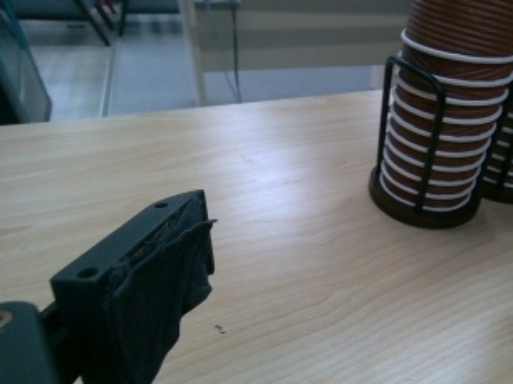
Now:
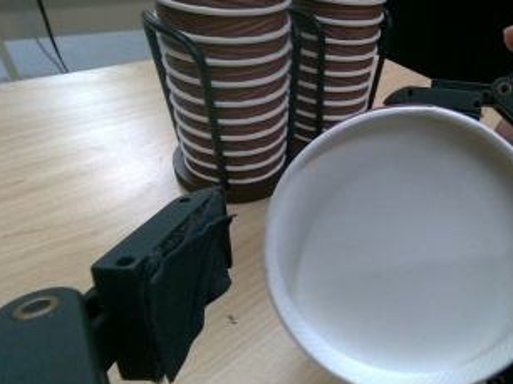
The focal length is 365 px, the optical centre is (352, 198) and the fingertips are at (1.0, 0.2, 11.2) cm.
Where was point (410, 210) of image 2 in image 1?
out of view
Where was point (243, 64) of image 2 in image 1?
[471, 104]
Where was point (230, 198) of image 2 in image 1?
[418, 223]
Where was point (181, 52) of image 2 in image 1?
[422, 90]
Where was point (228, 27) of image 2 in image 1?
[470, 72]
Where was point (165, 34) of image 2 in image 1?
[415, 74]
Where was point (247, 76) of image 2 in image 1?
[470, 115]
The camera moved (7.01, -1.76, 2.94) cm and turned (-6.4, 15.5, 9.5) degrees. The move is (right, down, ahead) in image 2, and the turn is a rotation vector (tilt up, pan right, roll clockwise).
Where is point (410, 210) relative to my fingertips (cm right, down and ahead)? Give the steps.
In image 1: out of view, so can't triangulate
Estimated depth ≈ 9.0 cm
Right of the camera = (x − centre x) × depth / focal length = (410 − 352) × 9.0 / 365 = 1.4 cm
Down from the camera = (y − centre y) × depth / focal length = (210 − 198) × 9.0 / 365 = 0.3 cm
Offset = (right, down, depth) − fingertips = (1.4, 0.3, 9.0) − (1.0, 0.2, 11.2) = (0.4, 0.1, -2.2) cm
Is that point where the fingertips would close? yes
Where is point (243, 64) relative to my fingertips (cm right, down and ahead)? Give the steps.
In image 1: (471, 104)
Lens distortion: small
Without the rotation = (471, 104) rotated by (6.4, -15.5, -9.5) degrees = (351, 54)
Shift in x = 351 − 243 = 108 px
Pixels from centre = 351 − 352 = -1 px
Depth = (focal length × move right − pixels from centre × move ahead) / shift = (365 × 7.01 − (-1) × 2.94) / 108 = (2558.65 − (-2.94)) / 108 = 2561.59 / 108 = 23.7 cm
Right of the camera = (x − centre x) × depth / focal length = (243 − 352) × 23.7 / 365 = -7.1 cm
Down from the camera = (y − centre y) × depth / focal length = (64 − 198) × 23.7 / 365 = -8.7 cm
Offset = (right, down, depth) − fingertips = (-7.1, -8.7, 23.7) − (1.0, 0.2, 11.2) = (-8.1, -8.9, 12.5) cm
Is that point where the fingertips would close? no
